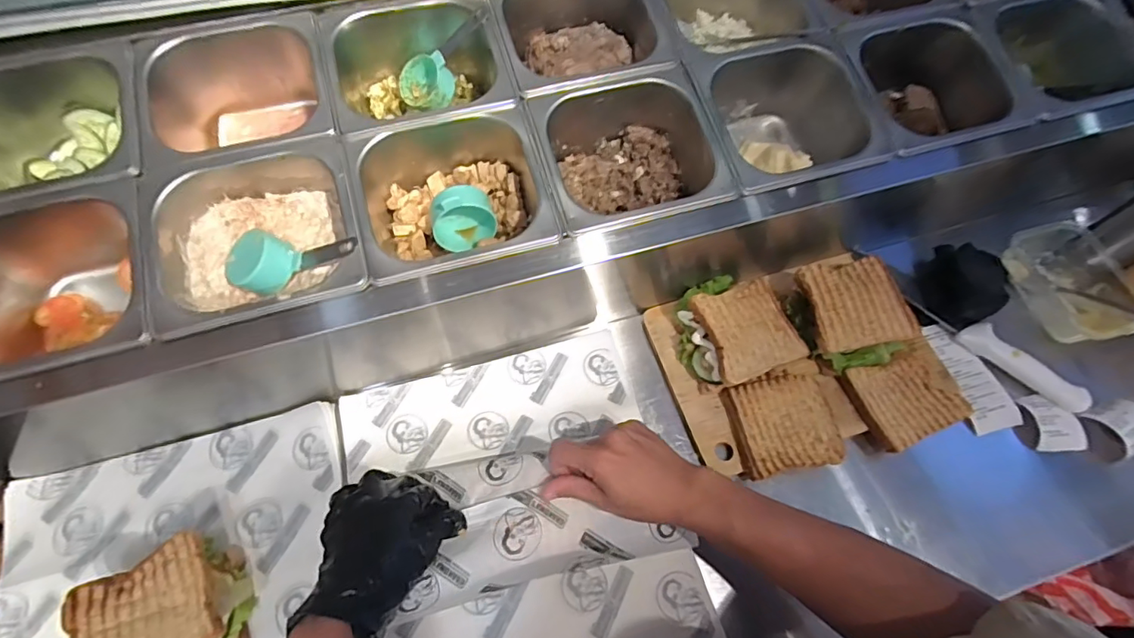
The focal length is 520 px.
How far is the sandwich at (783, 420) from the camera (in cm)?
53.2
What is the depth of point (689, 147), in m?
0.498
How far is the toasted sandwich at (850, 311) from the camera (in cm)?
56.9
